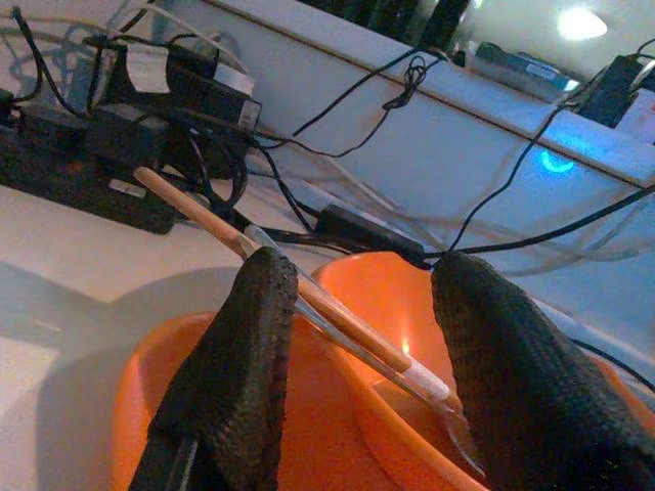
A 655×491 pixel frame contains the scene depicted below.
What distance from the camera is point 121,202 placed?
0.985 ft

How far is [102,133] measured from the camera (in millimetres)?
274

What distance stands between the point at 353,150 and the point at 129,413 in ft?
1.41

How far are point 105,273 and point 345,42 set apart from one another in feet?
1.29

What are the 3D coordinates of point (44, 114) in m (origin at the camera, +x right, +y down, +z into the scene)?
(-0.207, -0.097, 0.299)

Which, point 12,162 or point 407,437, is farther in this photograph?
point 12,162

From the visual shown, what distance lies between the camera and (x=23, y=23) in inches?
15.87

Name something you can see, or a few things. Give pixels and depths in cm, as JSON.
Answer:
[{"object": "chopstick", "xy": [344, 320], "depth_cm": 14.8}]

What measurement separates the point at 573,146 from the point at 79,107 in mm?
581

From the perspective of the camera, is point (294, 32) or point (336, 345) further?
point (294, 32)

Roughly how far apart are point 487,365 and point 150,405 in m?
0.12

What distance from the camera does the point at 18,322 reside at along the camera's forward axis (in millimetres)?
179

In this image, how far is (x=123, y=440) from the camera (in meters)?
0.13

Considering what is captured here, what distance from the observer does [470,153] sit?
0.47 m

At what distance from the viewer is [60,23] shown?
0.48 meters

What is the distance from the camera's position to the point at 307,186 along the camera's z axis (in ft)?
1.76

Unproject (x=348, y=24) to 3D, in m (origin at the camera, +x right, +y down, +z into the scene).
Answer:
(0.023, -0.265, 0.488)

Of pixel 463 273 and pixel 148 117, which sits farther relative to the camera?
pixel 148 117
